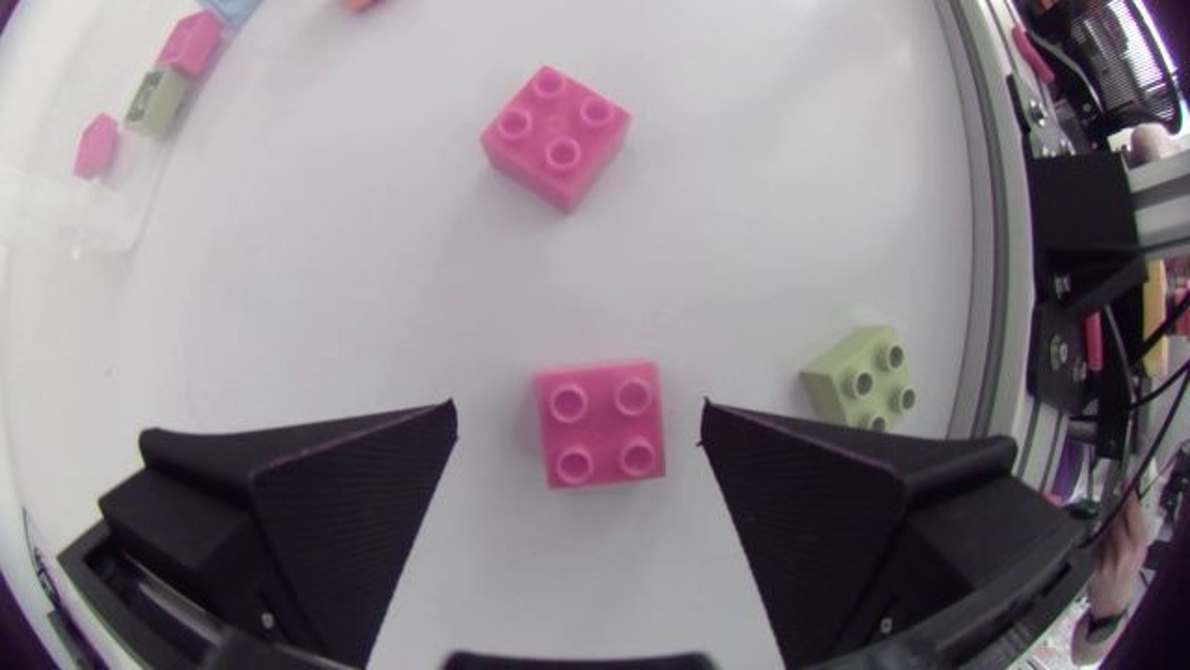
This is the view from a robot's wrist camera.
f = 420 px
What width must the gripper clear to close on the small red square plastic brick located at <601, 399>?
3.1 cm

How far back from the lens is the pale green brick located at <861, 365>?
10.6 cm

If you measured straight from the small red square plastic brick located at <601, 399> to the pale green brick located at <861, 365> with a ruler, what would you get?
8.0 cm

